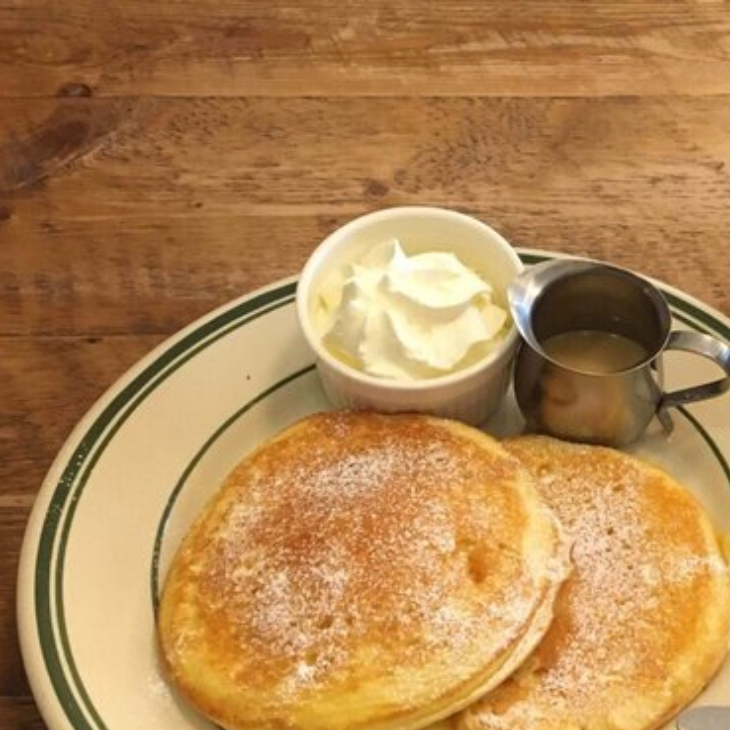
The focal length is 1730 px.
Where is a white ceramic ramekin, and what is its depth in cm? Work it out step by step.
Location: (416, 238)
Edges: (390, 208), (442, 416)
Size in pixels = √((442 − 390)² + (416 − 208)²) = 214 px
True size ≈ 6.7 cm
Distance from the camera = focal length × true size / size in pixels = 1730 × 6.7 / 214 = 54.2 cm
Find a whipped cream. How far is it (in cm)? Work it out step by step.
Location: (408, 313)
Edges: (313, 309), (505, 319)
Size in pixels = √((505 − 313)² + (319 − 309)²) = 192 px
True size ≈ 5.9 cm
Distance from the camera = focal length × true size / size in pixels = 1730 × 5.9 / 192 = 53.2 cm
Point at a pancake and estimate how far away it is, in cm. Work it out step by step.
Location: (361, 582)
Edges: (163, 661), (543, 503)
Size in pixels = √((543 − 163)² + (661 − 503)²) = 412 px
True size ≈ 11.4 cm
Distance from the camera = focal length × true size / size in pixels = 1730 × 11.4 / 412 = 47.9 cm
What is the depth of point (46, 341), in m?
0.583
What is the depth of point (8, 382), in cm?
56.9
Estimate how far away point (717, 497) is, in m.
0.529
